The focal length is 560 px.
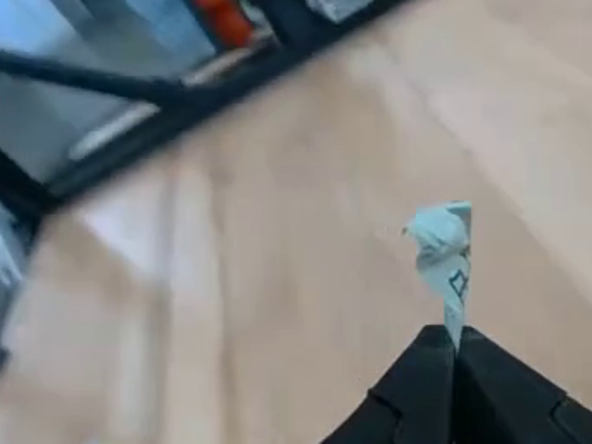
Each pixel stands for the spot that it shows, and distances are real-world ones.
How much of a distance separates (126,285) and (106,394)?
10.7cm

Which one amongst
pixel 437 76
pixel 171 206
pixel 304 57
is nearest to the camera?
pixel 437 76

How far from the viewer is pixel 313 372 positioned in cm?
29.5

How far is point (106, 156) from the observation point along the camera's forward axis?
661 millimetres

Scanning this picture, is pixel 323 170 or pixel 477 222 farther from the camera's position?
pixel 323 170

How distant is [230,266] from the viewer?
40.9 cm

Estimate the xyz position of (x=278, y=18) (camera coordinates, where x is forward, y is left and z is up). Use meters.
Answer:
(0.602, 0.015, 0.210)

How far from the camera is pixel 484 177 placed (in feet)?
1.085

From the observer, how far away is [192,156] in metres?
0.590

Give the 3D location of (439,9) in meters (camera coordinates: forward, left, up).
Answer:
(0.535, -0.139, 0.205)

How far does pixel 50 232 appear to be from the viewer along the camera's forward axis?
2.089ft

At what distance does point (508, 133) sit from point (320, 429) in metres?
0.216

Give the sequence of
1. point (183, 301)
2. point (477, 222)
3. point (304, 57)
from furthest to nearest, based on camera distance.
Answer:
point (304, 57)
point (183, 301)
point (477, 222)

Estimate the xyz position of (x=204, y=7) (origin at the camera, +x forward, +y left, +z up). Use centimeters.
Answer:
(231.9, 34.3, 83.3)

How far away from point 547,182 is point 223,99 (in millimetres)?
409

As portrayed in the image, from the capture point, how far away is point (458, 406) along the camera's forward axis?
8.5cm

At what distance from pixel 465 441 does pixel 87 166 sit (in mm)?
643

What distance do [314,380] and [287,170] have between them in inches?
8.43

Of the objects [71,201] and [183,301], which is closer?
[183,301]

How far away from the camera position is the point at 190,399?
1.090ft

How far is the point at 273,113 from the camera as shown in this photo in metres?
0.561

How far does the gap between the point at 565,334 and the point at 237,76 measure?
0.475 meters
